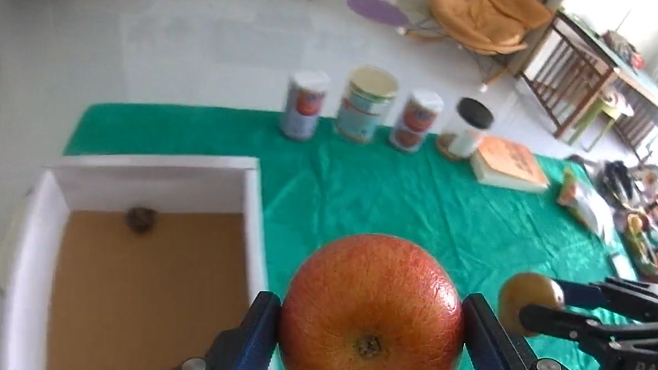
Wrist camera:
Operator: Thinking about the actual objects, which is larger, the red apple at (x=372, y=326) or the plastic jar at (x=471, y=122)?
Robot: The plastic jar
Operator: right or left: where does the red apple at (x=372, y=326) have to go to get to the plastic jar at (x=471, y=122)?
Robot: Right
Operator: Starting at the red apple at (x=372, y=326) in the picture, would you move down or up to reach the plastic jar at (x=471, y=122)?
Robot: Up
